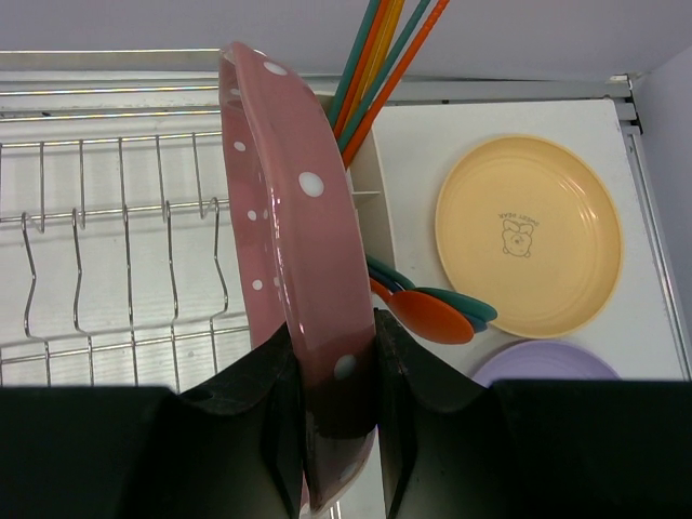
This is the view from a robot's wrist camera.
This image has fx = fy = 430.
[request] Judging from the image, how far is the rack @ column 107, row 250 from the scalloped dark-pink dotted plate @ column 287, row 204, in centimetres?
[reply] A straight line from the rack @ column 107, row 250 to the scalloped dark-pink dotted plate @ column 287, row 204 would be 30.6 cm long.
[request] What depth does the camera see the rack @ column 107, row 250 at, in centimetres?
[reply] Seen from the camera, the rack @ column 107, row 250 lies at a depth of 35.3 cm.
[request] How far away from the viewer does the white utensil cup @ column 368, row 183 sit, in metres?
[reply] The camera is separated from the white utensil cup @ column 368, row 183 by 0.279 m.
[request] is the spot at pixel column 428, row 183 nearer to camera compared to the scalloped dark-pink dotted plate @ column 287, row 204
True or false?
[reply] False
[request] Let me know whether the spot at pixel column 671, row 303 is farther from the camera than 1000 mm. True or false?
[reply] False
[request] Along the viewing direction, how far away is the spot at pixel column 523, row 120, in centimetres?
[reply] The distance from the camera to the spot at pixel column 523, row 120 is 45.5 cm.
